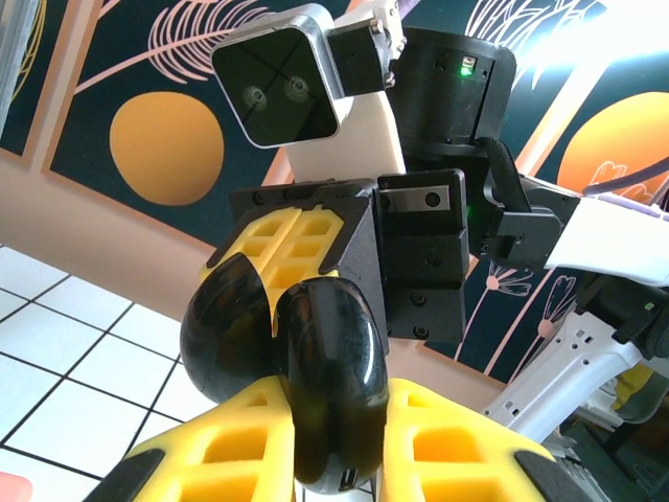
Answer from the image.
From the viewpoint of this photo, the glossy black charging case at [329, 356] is 0.074 m away.
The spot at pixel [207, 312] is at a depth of 0.090 m.
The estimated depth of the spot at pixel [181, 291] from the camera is 0.714 m.
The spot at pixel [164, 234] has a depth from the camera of 0.686 m.
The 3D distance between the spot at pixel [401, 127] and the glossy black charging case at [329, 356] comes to 0.172 m.
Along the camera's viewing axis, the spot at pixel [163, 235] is 0.686 m out.
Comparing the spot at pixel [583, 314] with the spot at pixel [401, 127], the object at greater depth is the spot at pixel [583, 314].
